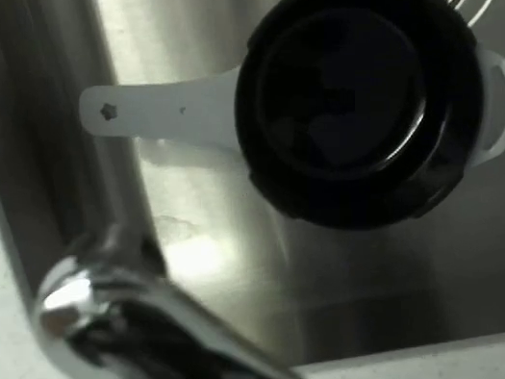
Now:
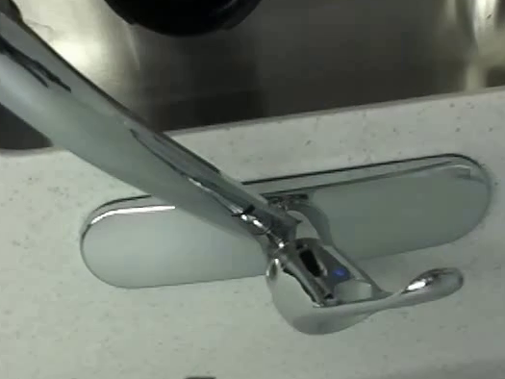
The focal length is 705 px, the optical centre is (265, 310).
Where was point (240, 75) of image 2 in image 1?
[421, 265]
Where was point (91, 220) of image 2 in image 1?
out of view
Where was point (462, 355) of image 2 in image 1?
out of view
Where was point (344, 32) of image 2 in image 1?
out of view
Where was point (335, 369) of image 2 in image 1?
out of view
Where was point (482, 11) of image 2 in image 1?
out of view
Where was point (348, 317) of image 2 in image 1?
out of view
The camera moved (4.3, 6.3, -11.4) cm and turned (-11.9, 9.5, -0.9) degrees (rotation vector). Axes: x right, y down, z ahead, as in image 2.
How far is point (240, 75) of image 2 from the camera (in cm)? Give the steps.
In image 1: (421, 265)
Lens distortion: small
With the camera's turn undone = (421, 265) rotated by (11.9, -9.5, 0.9) degrees = (306, 118)
Shift in x = 306 - 240 = 66 px
Pixels from centre = 306 - 265 = 41 px
Depth = (focal length · move right - pixels from centre · move ahead) / shift = (705 · 4.3 - 41 · (-11.4)) / 66 = (3031.5 - (-467.4)) / 66 = 3498.9 / 66 = 53.0 cm
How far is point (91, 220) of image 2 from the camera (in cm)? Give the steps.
In image 1: out of view, so can't triangulate
Estimated depth ≈ 41.9 cm
